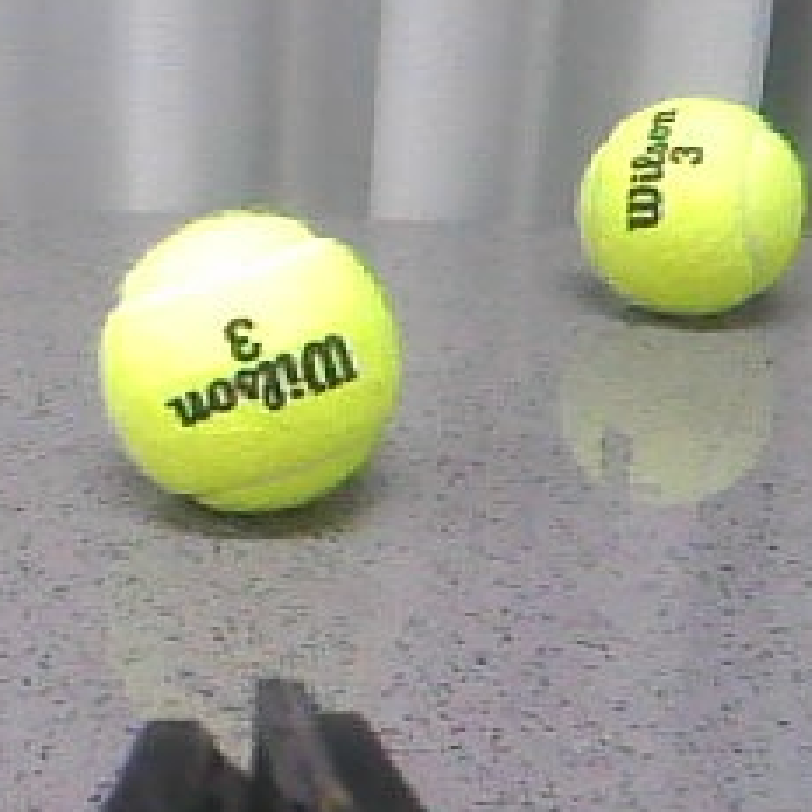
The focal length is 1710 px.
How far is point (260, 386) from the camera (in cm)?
36.4
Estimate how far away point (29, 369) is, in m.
0.49
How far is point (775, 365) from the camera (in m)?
0.50
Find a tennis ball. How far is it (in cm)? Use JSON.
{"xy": [253, 358], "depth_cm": 36.3}
